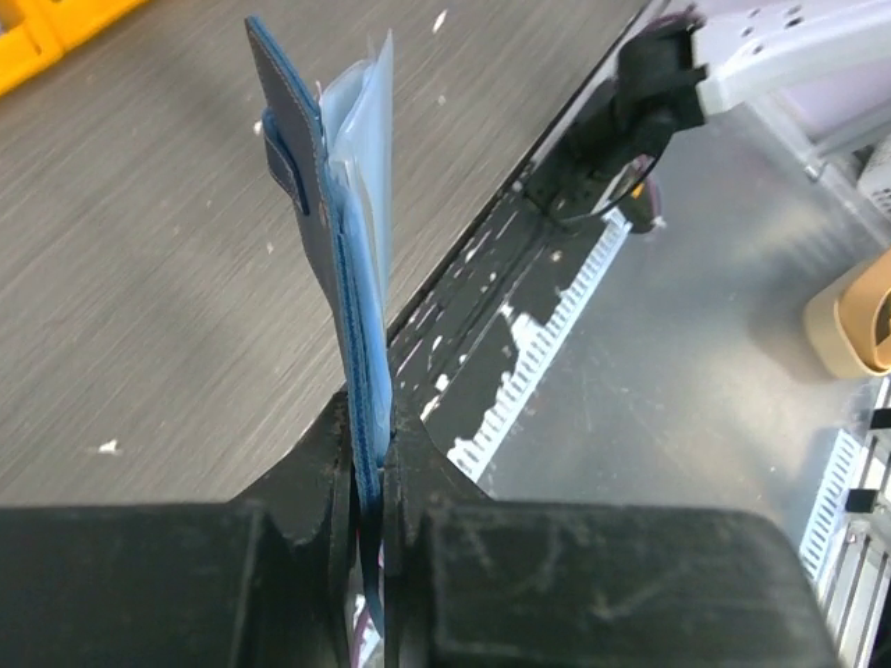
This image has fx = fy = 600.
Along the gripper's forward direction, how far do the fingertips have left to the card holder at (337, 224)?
13 mm
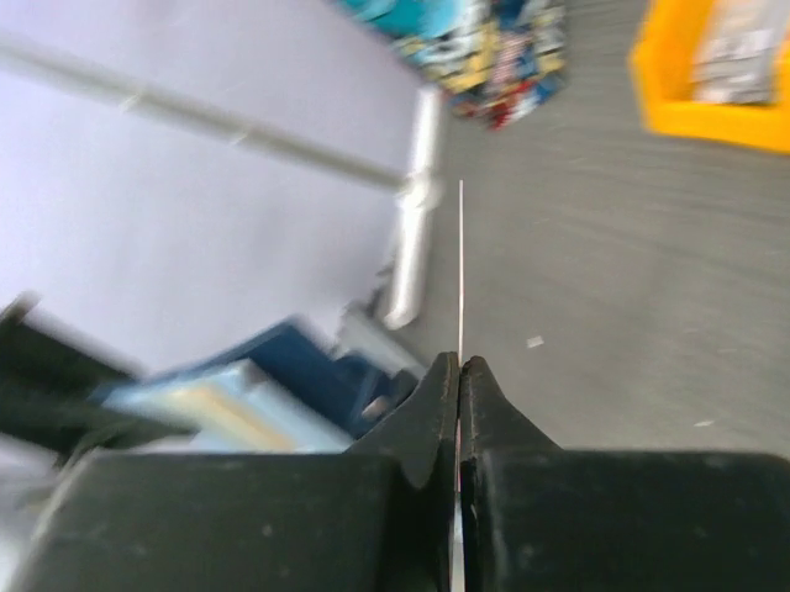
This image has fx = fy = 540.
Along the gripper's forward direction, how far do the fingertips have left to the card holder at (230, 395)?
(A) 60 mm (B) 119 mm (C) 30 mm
(A) 60 mm
